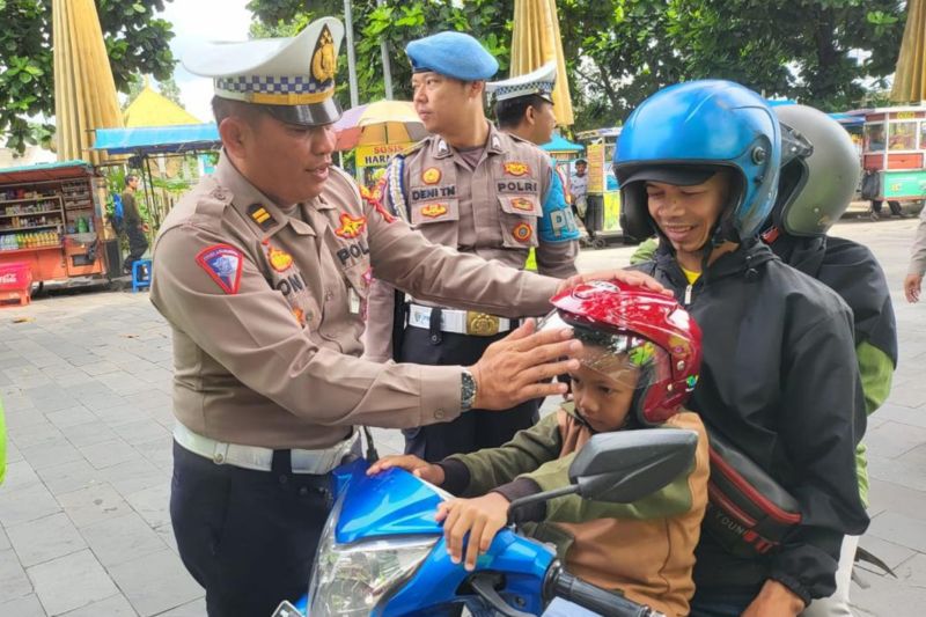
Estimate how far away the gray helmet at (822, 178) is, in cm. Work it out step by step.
Edges: (811, 106), (813, 236)
Actual span ≈ 34.1 cm
Apparent span = √((813 - 811)² + (236 - 106)²) = 130 px
Focal length ≈ 730 px
Distance = focal length × actual span / apparent span = 730 × 34.1 / 130 = 191.5 cm
